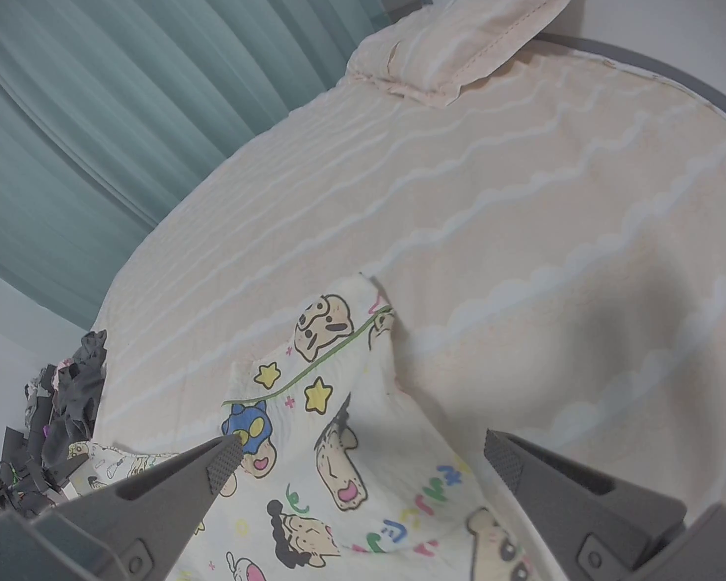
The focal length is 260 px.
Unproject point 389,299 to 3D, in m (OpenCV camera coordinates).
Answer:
(0.019, 0.006, 0.177)

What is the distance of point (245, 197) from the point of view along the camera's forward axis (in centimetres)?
47.1

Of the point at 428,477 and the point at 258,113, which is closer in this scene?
the point at 428,477

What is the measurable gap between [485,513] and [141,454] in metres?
0.369

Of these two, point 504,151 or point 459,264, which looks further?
point 504,151

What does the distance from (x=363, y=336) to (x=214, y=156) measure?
141.4 cm

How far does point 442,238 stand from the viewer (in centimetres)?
18.6

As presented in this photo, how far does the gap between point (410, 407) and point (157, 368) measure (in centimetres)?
37.1

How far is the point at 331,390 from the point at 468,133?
292 mm

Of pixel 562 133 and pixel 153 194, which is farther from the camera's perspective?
pixel 153 194

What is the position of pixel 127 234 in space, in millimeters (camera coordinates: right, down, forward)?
(-1450, -375, 1217)

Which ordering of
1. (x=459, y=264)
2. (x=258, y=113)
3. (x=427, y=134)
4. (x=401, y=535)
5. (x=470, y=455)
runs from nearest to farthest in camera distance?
(x=401, y=535)
(x=470, y=455)
(x=459, y=264)
(x=427, y=134)
(x=258, y=113)

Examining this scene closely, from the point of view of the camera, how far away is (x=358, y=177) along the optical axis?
0.967 feet

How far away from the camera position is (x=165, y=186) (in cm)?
113.3

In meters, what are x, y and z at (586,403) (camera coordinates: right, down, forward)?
(0.109, 0.052, 0.092)

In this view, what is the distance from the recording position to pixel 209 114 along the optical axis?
96.7 centimetres

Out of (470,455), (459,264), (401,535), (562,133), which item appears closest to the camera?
(401,535)

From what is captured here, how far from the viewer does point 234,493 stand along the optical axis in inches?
5.63

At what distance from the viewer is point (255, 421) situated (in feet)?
0.514

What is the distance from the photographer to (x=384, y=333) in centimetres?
15.3

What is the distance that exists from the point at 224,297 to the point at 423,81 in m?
0.442

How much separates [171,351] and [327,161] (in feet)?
1.174

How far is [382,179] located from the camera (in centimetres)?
26.9
